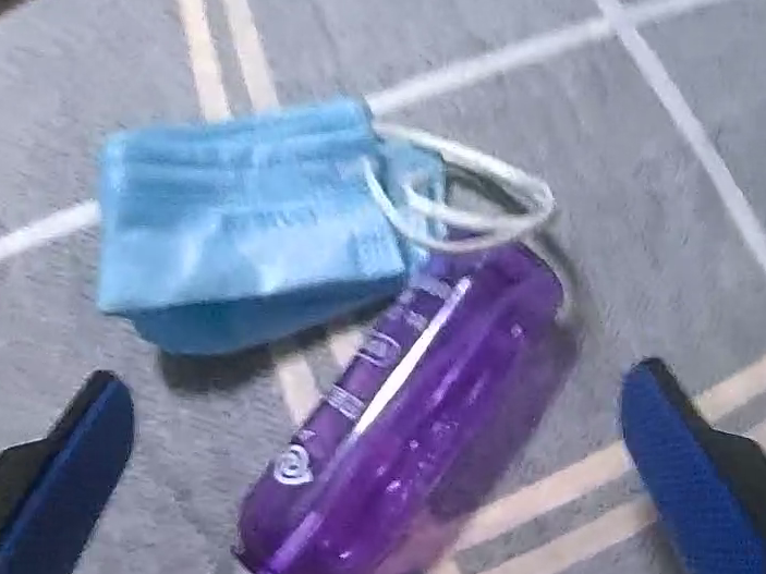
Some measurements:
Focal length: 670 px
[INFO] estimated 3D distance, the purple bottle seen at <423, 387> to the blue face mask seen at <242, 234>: 57 mm
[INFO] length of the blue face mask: 85 mm
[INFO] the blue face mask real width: 56 mm
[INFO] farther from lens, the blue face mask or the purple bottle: The blue face mask
